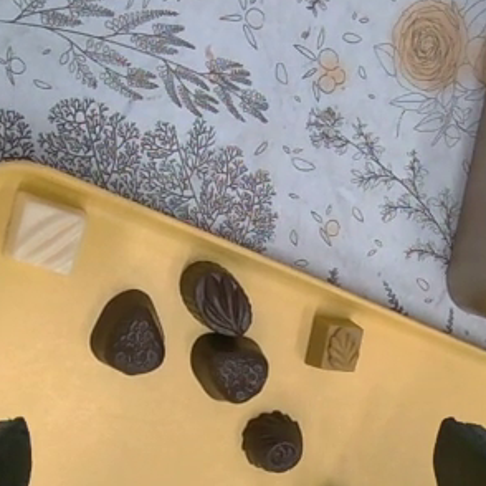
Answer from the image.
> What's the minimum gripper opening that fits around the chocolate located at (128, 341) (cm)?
Around 2.8 cm.
